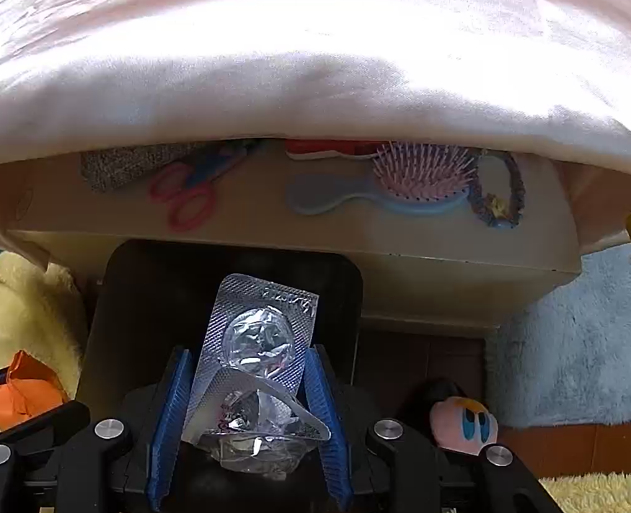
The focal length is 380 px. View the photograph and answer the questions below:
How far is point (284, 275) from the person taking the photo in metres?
0.254

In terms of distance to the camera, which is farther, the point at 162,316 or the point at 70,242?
the point at 70,242

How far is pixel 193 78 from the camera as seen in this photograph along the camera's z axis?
4.47 inches

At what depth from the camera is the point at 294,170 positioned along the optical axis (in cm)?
27.4

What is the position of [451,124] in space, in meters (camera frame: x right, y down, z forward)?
(0.042, -0.039, 0.105)

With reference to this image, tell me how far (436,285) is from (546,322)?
0.854 ft

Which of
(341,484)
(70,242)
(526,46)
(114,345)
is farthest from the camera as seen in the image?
(70,242)

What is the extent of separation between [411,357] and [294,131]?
0.382 m

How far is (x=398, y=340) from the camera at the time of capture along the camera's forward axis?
0.452 m

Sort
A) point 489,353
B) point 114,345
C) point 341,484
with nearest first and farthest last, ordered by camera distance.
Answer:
point 341,484 → point 114,345 → point 489,353

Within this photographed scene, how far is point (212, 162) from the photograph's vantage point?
0.923 feet

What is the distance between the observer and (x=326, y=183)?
265 mm

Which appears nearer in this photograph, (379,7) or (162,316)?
(379,7)

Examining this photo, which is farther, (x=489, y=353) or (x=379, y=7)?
(x=489, y=353)

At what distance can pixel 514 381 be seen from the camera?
413 mm

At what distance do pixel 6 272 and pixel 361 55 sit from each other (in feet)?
1.722

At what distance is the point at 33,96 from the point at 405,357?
0.438m

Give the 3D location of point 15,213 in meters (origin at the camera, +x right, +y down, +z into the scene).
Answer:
(-0.302, -0.048, 0.300)

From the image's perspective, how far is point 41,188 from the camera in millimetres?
303

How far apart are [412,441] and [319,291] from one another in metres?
0.174

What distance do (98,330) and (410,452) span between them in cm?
25.2

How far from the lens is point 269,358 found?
11.5 centimetres

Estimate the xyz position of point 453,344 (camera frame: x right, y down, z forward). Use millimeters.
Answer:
(174, 106, 443)
